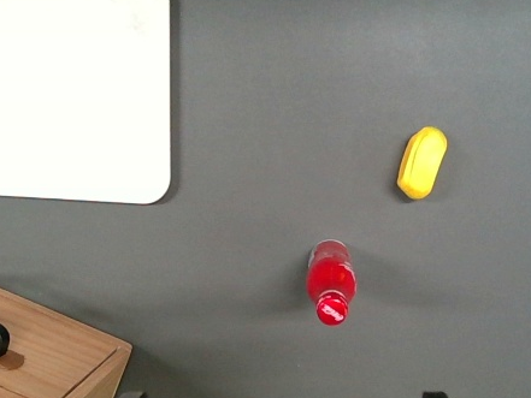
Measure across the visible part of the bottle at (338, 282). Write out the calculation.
Actual span ~ 4.7 cm
Opposite edges: (307, 282), (355, 282)
Span in the image = 355 - 307 = 48 px
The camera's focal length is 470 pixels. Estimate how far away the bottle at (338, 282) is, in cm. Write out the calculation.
Depth = focal length * actual span / span in the image = 470 * 4.7 / 48 = 46.0 cm
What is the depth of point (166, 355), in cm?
61.5
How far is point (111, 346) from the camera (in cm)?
58.4
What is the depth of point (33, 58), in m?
0.54
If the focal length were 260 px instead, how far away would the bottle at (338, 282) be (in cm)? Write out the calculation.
Depth = focal length * actual span / span in the image = 260 * 4.7 / 48 = 25.5 cm
